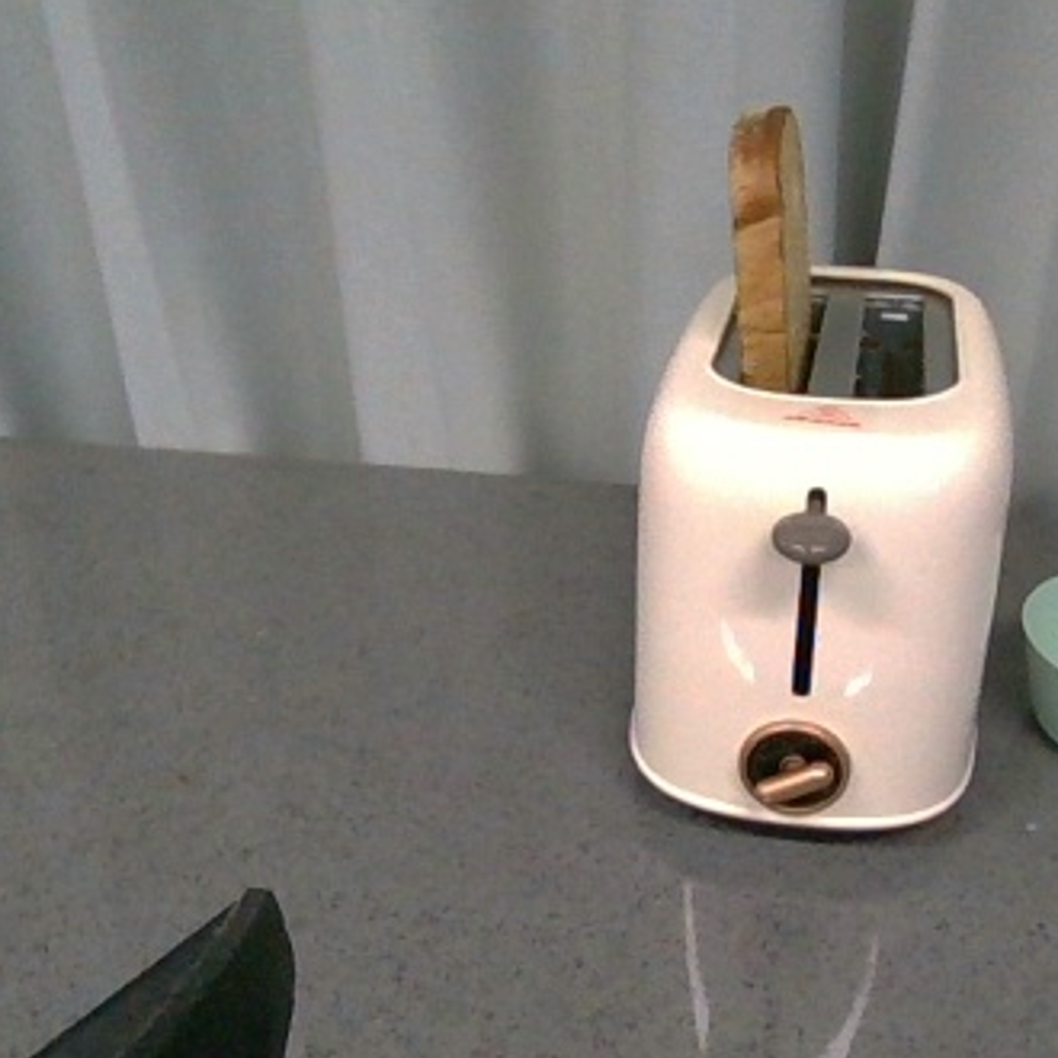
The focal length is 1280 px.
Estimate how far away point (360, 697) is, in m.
0.564
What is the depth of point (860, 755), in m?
0.443
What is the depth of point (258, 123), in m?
0.693
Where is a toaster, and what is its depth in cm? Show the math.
Location: (822, 527)
Opposite edges: (641, 527), (997, 566)
Span in pixels = sqrt((997 - 641)**2 + (566 - 527)**2) = 358 px
True span ~ 11.9 cm
Distance from the camera = focal length * true span / span in pixels = 1280 * 11.9 / 358 = 42.5 cm
